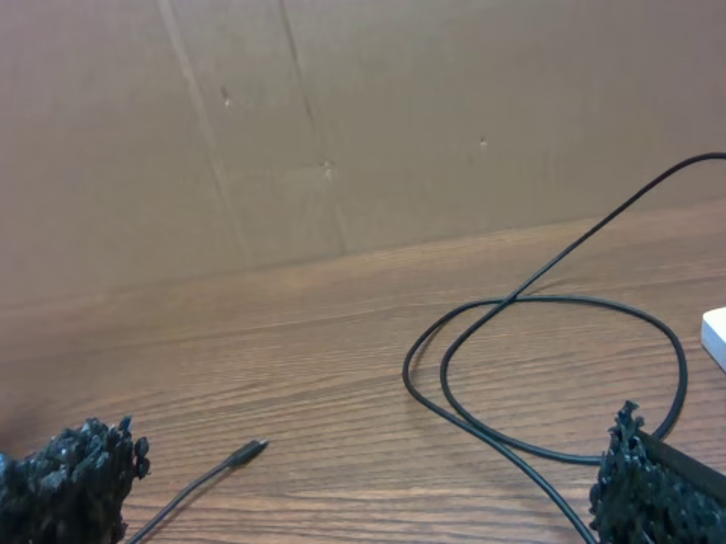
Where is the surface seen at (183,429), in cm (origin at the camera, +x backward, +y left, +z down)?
(-41.1, 15.0, 13.2)

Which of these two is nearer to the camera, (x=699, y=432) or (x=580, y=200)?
(x=699, y=432)

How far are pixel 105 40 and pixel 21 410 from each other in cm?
43.5

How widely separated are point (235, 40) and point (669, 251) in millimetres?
525

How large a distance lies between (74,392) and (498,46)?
1.905 ft

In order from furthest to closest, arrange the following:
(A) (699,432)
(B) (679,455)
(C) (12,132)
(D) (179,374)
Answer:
1. (C) (12,132)
2. (D) (179,374)
3. (A) (699,432)
4. (B) (679,455)

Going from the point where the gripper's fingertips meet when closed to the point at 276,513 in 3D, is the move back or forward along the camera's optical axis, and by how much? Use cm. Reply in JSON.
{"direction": "forward", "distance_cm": 21.9}

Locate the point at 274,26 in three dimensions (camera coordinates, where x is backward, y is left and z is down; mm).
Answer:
(-557, 101, -280)

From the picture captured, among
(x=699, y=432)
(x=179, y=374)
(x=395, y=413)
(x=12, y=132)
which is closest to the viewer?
(x=699, y=432)

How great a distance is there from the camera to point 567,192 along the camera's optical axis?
0.584m

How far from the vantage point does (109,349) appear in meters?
0.579

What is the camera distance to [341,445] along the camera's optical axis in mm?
354

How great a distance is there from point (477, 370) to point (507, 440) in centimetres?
7.7

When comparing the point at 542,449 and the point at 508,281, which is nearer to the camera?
the point at 542,449

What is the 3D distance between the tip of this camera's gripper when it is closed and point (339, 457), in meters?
0.268

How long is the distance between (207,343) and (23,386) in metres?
0.217

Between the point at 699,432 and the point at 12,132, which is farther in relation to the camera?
the point at 12,132

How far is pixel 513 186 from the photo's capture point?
59.1 cm

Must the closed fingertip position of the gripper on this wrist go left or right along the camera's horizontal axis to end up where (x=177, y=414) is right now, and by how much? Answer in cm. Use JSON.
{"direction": "left", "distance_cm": 16.4}

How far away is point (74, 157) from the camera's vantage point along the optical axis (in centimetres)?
67.0

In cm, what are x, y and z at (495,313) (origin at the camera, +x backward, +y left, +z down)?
(-45.5, -12.3, 3.9)

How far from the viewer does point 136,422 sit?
43.6 cm

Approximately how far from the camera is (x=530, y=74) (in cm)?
53.5

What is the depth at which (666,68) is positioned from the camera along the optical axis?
51.1 centimetres

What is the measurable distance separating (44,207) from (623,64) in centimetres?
77.8

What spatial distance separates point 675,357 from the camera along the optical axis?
1.152ft

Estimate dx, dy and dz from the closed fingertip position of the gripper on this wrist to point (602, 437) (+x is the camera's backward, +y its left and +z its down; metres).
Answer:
(-0.212, -0.151, 0.070)
